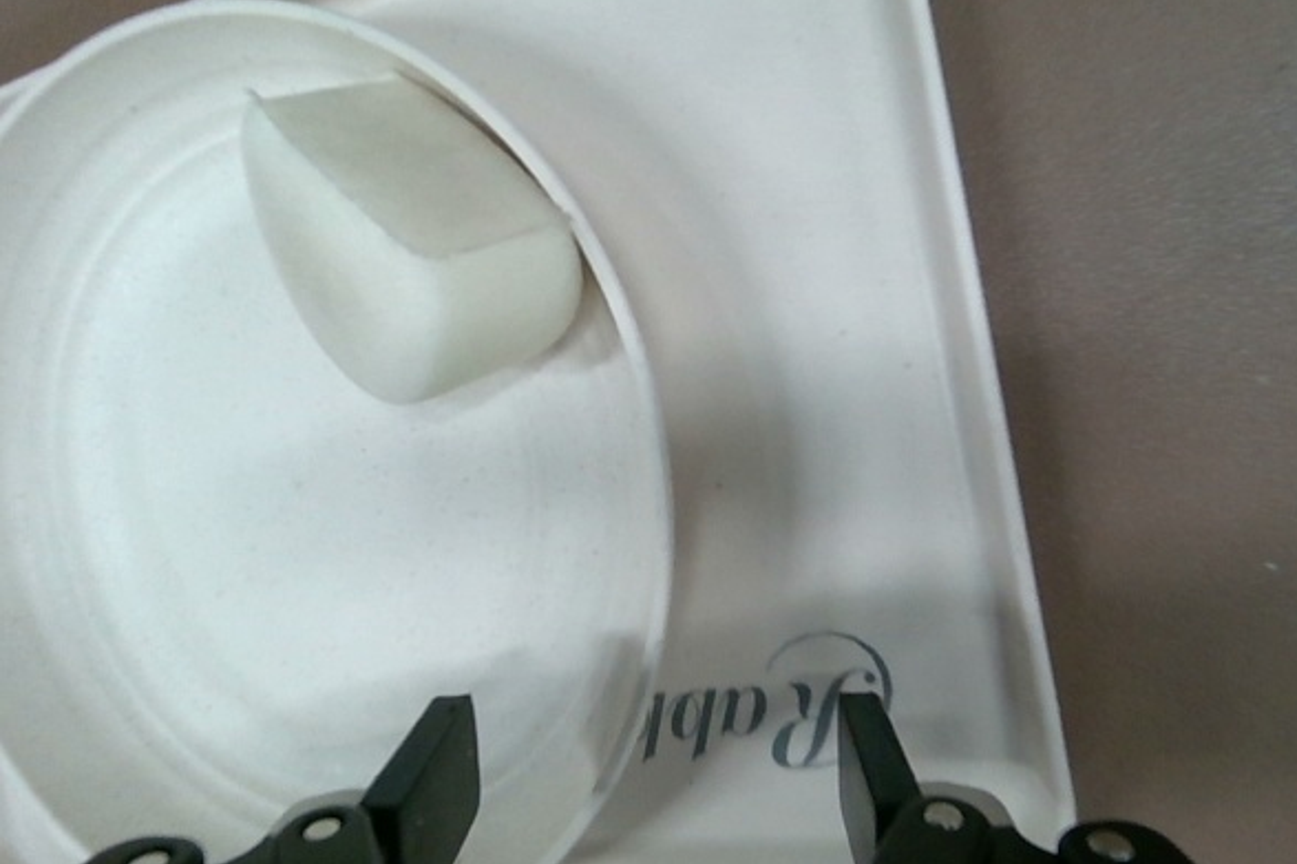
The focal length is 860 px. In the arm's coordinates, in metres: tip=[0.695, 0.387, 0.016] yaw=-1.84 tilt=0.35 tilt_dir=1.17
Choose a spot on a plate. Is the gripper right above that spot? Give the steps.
Plate: pixel (224, 615)
Spot straight below the gripper: (684, 698)
Gap right in the image ≈ -0.125 m
Gap up in the image ≈ 0.007 m
Image right, in the arm's axes = (cos(yaw), sin(yaw)) = (cos(-1.84), sin(-1.84)) = (-0.266, -0.964)
Image up, in the arm's axes = (-sin(yaw), cos(yaw)) = (0.964, -0.266)
Move = gap right × image right + gap up × image up = -0.125 × (-0.266, -0.964) + 0.007 × (0.964, -0.266) = (0.040, 0.119) m
New position = tip + move = (0.695, 0.387) + (0.040, 0.119) = (0.735, 0.506) m
Distance to move = √(0.040² + 0.119²) = 0.126 m
Lined up (within 0.02 m)? 0.126 ≥ 0.02, so no
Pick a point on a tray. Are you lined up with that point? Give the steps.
Tray: pixel (840, 215)
Spot straight below the gripper: (684, 698)
Gap right in the image ≈ 0.033 m
Gap up in the image ≈ 0.097 m
Image right, in the arm's axes = (cos(yaw), sin(yaw)) = (cos(-1.84), sin(-1.84)) = (-0.266, -0.964)
Image up, in the arm's axes = (-sin(yaw), cos(yaw)) = (0.964, -0.266)
Move = gap right × image right + gap up × image up = 0.033 × (-0.266, -0.964) + 0.097 × (0.964, -0.266) = (0.085, -0.058) m
New position = tip + move = (0.695, 0.387) + (0.085, -0.058) = (0.780, 0.329) m
Distance to move = √(0.085² + (-0.058)²) = 0.103 m
Lined up (within 0.02 m)? 0.103 ≥ 0.02, so no
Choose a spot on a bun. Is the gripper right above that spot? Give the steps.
Bun: pixel (409, 248)
Spot straight below the gripper: (684, 698)
Gap right in the image ≈ -0.030 m
Gap up in the image ≈ 0.089 m
Image right, in the arm's axes = (cos(yaw), sin(yaw)) = (cos(-1.84), sin(-1.84)) = (-0.266, -0.964)
Image up, in the arm's axes = (-sin(yaw), cos(yaw)) = (0.964, -0.266)
Move = gap right × image right + gap up × image up = -0.030 × (-0.266, -0.964) + 0.089 × (0.964, -0.266) = (0.094, 0.005) m
New position = tip + move = (0.695, 0.387) + (0.094, 0.005) = (0.789, 0.392) m
Distance to move = √(0.094² + 0.005²) = 0.094 m
Lined up (within 0.02 m)? 0.094 ≥ 0.02, so no
